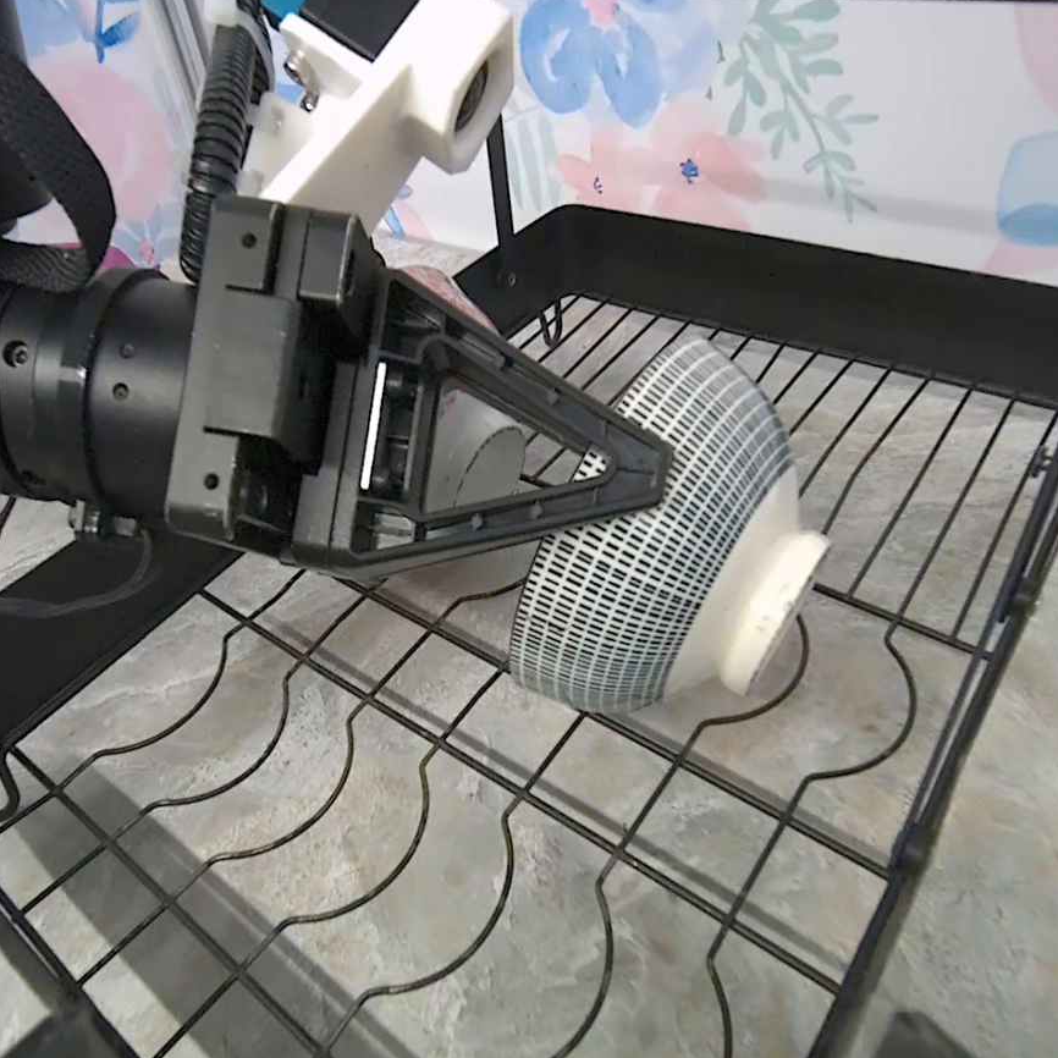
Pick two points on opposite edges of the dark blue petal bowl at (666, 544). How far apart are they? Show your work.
Real size: about 9.4 cm
Opposite edges: (598, 712), (764, 398)
Size in the image = sqrt((764 - 598)^2 + (712 - 398)^2) = 355 px
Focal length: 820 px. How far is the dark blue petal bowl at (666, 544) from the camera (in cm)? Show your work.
Distance = focal length * real size / size in the image = 820 * 9.4 / 355 = 21.7 cm
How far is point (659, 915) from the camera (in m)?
0.26
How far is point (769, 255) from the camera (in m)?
0.40
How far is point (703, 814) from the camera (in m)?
0.28
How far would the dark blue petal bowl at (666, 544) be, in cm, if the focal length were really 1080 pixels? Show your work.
Distance = focal length * real size / size in the image = 1080 * 9.4 / 355 = 28.6 cm
